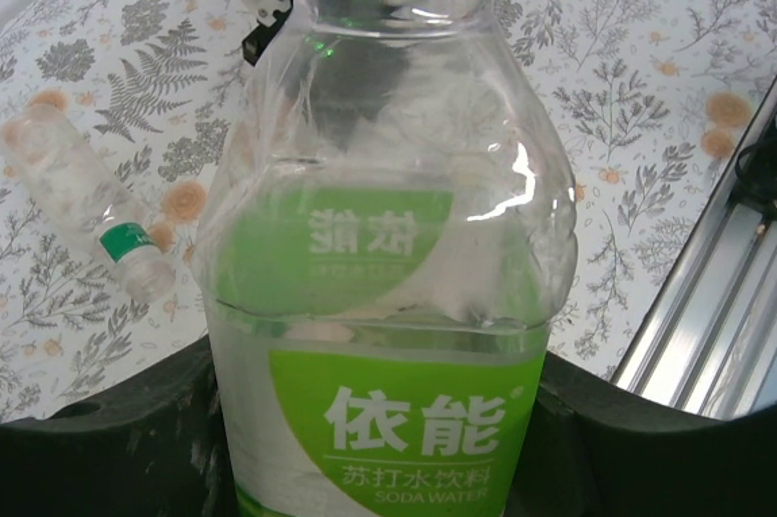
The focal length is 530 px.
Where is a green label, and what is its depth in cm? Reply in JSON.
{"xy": [419, 439], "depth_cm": 8.4}
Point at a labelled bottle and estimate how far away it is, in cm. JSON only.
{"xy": [97, 216], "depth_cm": 41.8}
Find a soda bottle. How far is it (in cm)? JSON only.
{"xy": [387, 246], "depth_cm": 7.9}
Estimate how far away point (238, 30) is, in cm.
55.7
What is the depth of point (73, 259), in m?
0.463
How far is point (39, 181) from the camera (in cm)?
44.6
